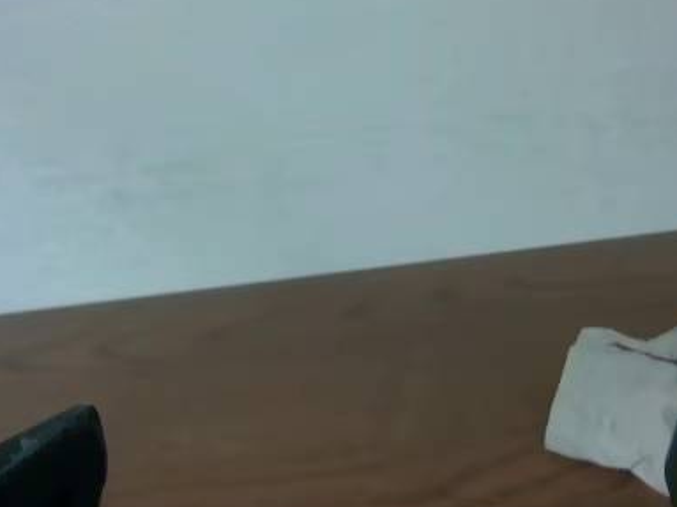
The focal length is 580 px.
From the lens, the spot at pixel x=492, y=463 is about 35 cm away.
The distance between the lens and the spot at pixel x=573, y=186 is 61 cm.
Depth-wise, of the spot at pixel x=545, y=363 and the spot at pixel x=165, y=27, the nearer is the spot at pixel x=545, y=363.
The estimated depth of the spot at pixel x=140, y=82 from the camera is 57 cm.
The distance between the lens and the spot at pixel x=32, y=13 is 54 cm.
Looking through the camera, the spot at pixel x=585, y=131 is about 58 cm away.
